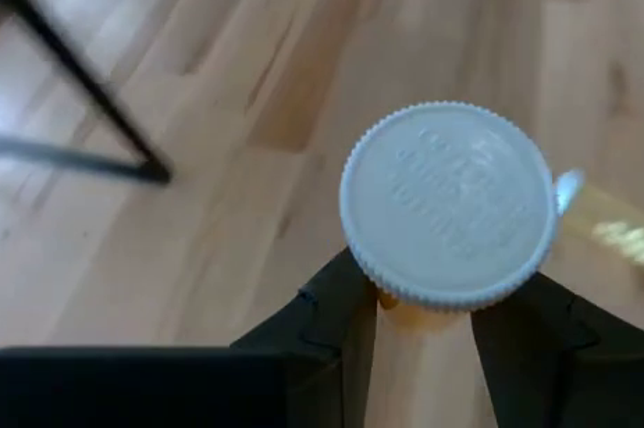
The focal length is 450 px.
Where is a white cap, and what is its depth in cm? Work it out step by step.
Pixel: (449, 202)
Edge pixels: (348, 157), (544, 255)
Span in pixels = sqrt((544 - 348)**2 + (255 - 157)**2) = 219 px
Actual span ~ 3.2 cm
Depth = focal length * actual span / span in pixels = 450 * 3.2 / 219 = 6.6 cm
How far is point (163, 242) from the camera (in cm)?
24.0
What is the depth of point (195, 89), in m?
0.29
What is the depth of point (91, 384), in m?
0.03
